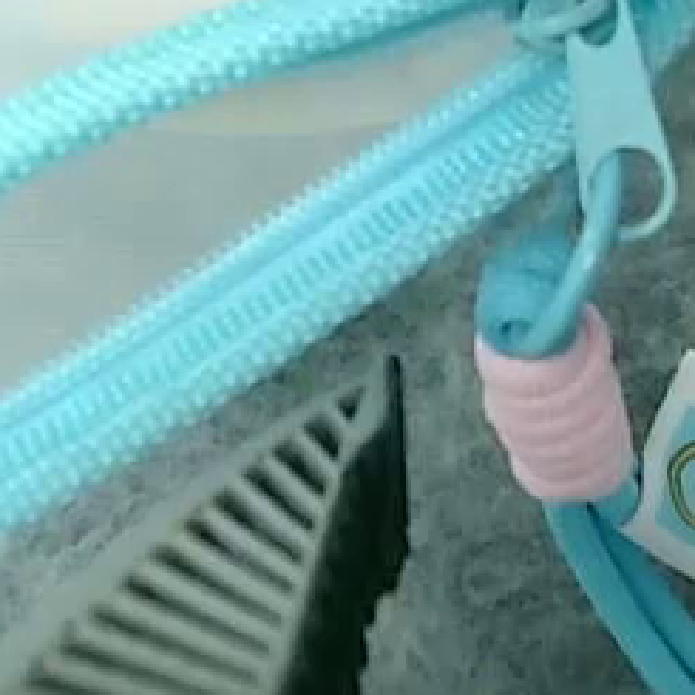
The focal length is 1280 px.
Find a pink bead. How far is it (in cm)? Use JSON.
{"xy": [557, 412], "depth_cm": 13.3}
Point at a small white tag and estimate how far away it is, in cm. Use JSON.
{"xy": [670, 526], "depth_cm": 19.3}
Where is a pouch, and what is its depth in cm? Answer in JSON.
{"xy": [72, 114], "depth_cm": 9.7}
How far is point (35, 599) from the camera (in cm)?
19.7
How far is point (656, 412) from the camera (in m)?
0.206
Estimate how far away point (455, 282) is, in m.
0.221
